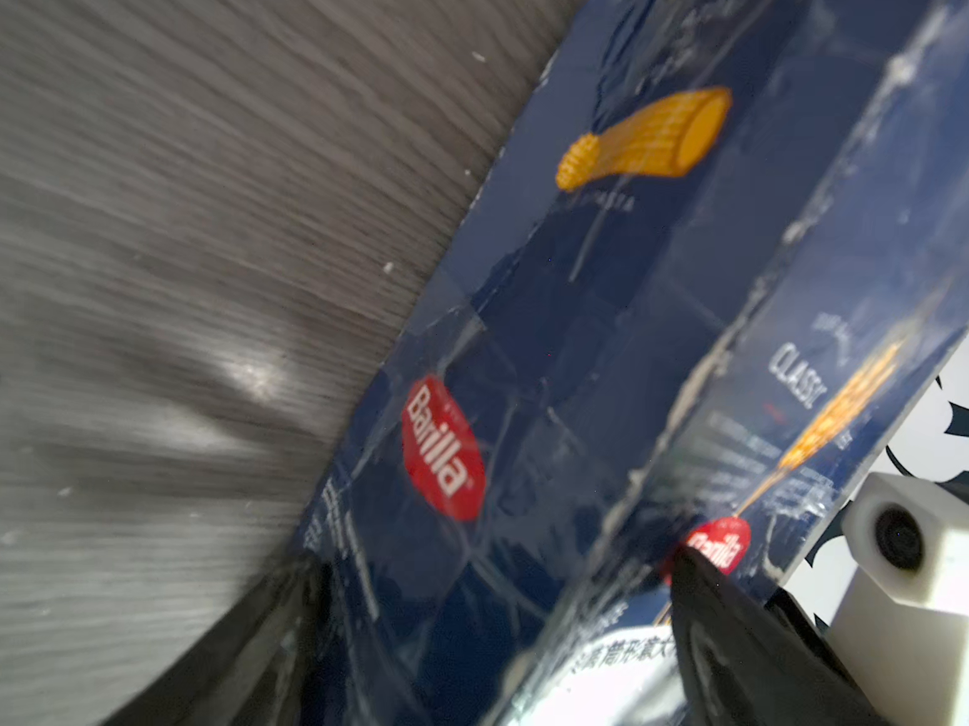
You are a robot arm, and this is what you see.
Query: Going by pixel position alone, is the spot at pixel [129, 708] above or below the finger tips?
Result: below
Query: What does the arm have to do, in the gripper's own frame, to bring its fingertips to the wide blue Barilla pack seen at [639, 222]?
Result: right by 2.4 centimeters; up by 7.3 centimeters; forward by 0.6 centimeters
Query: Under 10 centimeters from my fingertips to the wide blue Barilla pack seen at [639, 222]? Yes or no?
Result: yes
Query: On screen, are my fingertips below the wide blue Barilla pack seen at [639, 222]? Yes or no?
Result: yes
